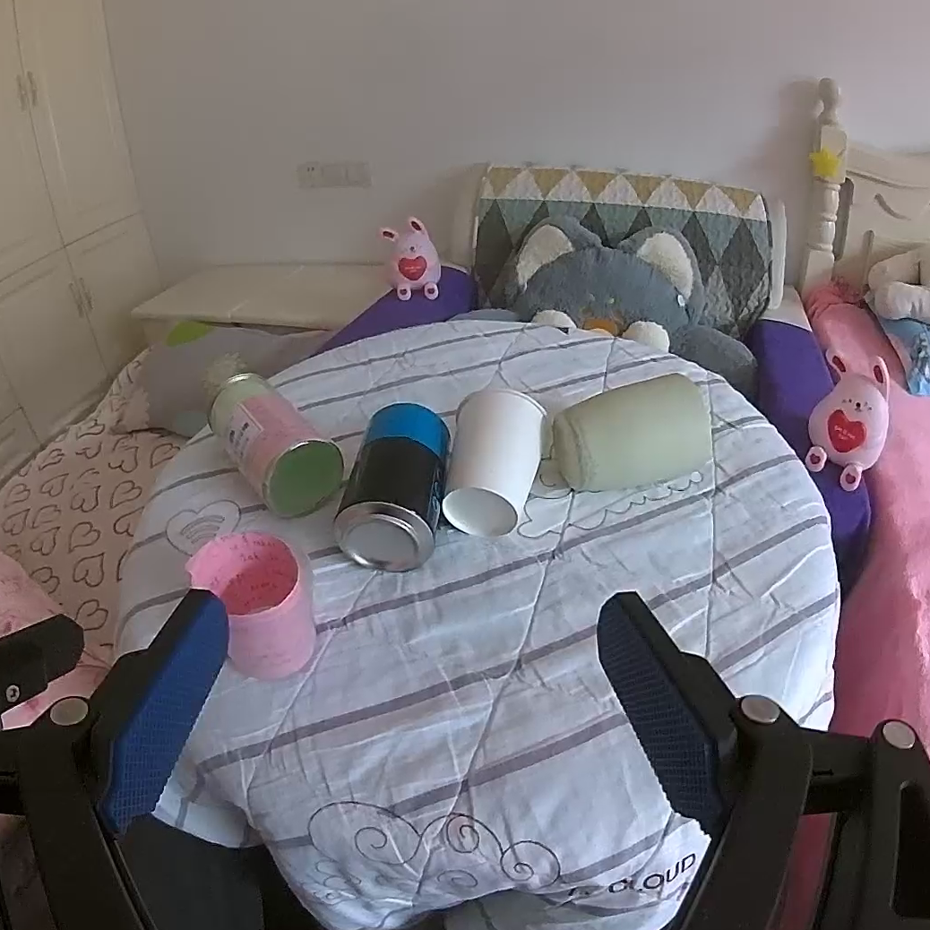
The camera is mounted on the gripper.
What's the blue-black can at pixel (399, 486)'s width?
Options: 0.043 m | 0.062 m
0.062 m
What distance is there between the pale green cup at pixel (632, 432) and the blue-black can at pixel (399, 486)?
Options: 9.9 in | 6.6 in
6.6 in
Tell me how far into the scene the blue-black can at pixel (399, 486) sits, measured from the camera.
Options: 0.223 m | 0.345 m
0.345 m
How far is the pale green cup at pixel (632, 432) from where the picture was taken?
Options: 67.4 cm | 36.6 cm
36.6 cm
